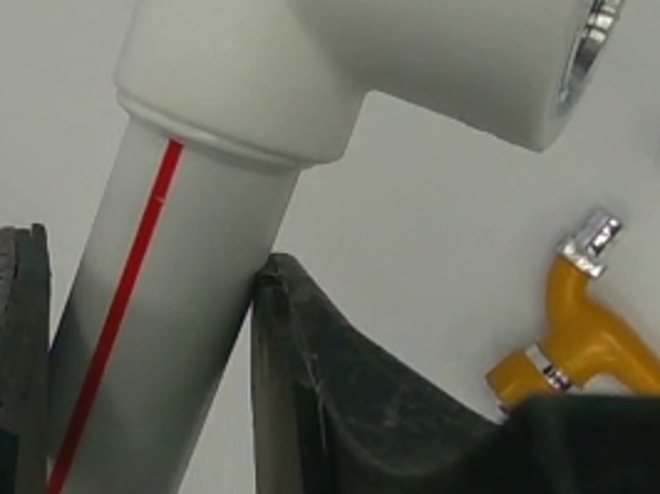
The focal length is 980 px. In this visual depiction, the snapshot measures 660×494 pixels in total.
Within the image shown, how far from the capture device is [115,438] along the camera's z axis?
5.20 inches

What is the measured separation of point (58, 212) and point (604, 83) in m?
0.350

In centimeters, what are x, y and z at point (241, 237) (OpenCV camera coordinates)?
(-1.2, -0.1, 12.8)

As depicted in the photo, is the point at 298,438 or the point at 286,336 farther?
the point at 286,336

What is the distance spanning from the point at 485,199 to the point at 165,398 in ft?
1.297

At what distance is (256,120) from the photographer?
11.9 centimetres

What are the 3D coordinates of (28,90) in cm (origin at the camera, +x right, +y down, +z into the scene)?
(-20.7, -10.7, 64.4)

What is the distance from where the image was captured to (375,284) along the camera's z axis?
540mm

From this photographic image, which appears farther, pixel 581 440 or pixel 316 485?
pixel 316 485

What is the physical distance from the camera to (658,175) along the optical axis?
47.7cm

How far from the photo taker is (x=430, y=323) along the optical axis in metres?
0.528

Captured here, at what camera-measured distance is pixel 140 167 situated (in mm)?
125

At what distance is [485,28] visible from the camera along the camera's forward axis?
10.6 cm

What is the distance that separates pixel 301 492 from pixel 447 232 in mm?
456

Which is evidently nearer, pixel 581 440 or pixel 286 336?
pixel 581 440

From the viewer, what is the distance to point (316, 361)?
9.6cm

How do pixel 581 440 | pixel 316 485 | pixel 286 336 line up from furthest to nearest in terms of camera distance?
pixel 286 336 → pixel 316 485 → pixel 581 440

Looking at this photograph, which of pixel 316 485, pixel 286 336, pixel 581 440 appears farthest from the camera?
pixel 286 336

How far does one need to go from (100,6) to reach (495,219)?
29.1cm

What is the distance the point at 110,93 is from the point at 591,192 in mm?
302

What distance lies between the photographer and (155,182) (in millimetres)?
124

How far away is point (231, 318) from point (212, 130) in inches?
1.12

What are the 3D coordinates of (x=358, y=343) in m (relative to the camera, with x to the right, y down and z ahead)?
(0.003, 0.010, 0.102)
